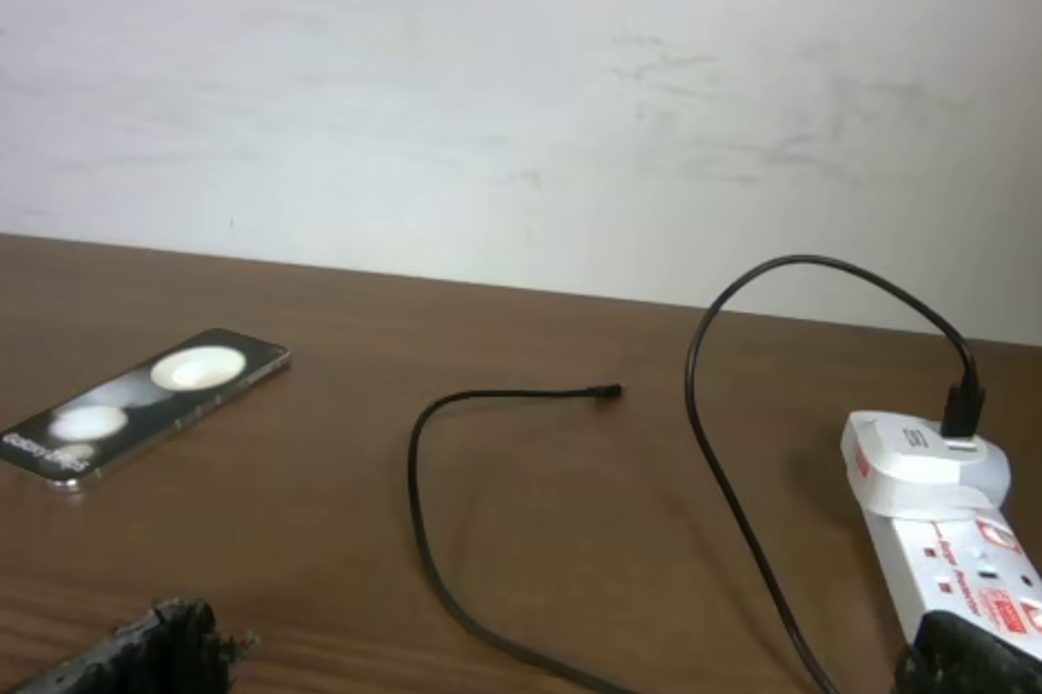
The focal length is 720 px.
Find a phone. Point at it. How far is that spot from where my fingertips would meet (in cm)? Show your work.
Where the fingertips would meet: pixel (568, 640), depth ≈ 9.5 cm
Phone: pixel (67, 444), depth ≈ 39.0 cm
Ahead = object depth − fingertip depth = 39.0 − 9.5 = 29.5 cm
Right of the fingertips ≈ -27.5 cm
Down from the fingertips ≈ 0.2 cm
Distance = √(ahead² + right² + down²) = √(29.5² + (-27.5)² + 0.2²) = 40.3 cm
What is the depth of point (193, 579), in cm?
32.1
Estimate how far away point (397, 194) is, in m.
0.606
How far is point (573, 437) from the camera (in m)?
0.440
